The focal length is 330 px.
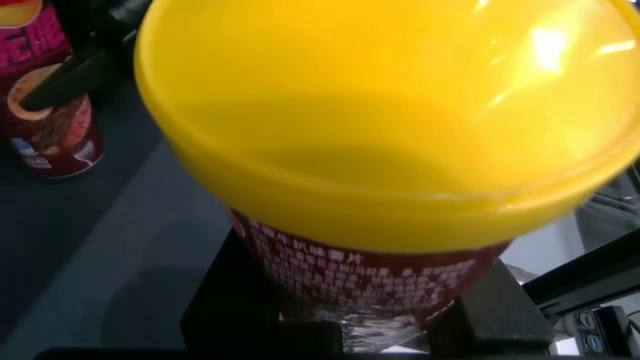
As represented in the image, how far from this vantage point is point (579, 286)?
27.4 cm

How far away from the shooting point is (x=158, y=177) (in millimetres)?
309

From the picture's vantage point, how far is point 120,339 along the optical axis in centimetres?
22.7
